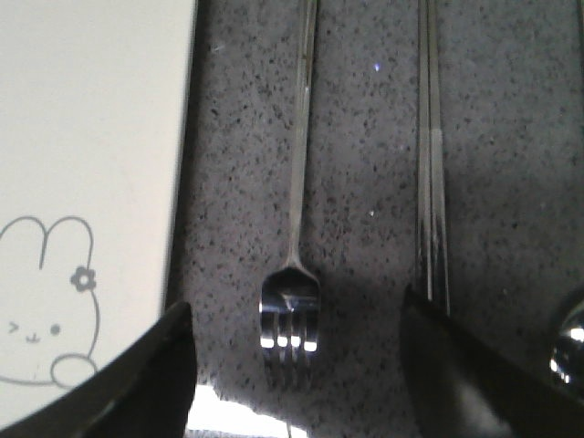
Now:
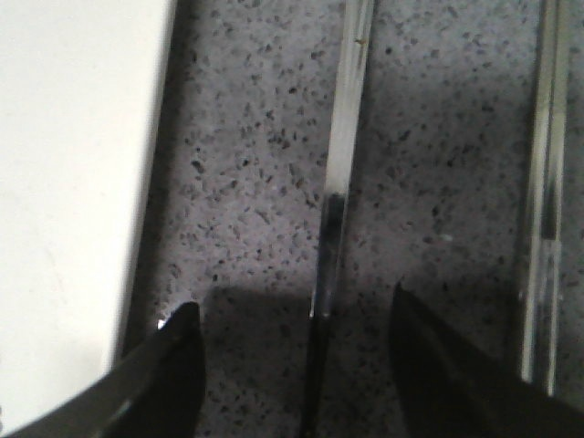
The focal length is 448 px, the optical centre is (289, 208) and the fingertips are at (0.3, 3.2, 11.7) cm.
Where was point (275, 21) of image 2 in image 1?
[257, 22]
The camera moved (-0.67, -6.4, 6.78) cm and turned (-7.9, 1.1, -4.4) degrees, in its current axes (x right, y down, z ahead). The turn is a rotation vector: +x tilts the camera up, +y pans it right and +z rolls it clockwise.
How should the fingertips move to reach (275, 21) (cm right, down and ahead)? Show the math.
Match in image 1: (257, 22)
Lens distortion: small
With the camera's turn undone = (257, 22) rotated by (7.9, -1.1, 4.4) degrees = (264, -58)
Disparity in y = -58 − 21 = -79 px
Pixels from centre = -58 − 208 = -266 px
Depth = (focal length × move down − pixels from centre × move ahead) ÷ disparity = (448 × (-6.4) − (-266) × 6.78) ÷ (-79) = (-2867.2 − (-1803.48)) ÷ (-79) = -1063.72 ÷ (-79) = 13.5 cm
Right of the camera = (x − centre x) × depth ÷ focal length = (275 − 289) × 13.5 ÷ 448 = -0.4 cm
Down from the camera = (y − centre y) × depth ÷ focal length = (21 − 208) × 13.5 ÷ 448 = -5.6 cm
Offset = (right, down, depth) − fingertips = (-0.4, -5.6, 13.5) − (0.3, 3.2, 11.7) = (-0.7, -8.8, 1.8) cm
Would closing now pinch that exact spot? no
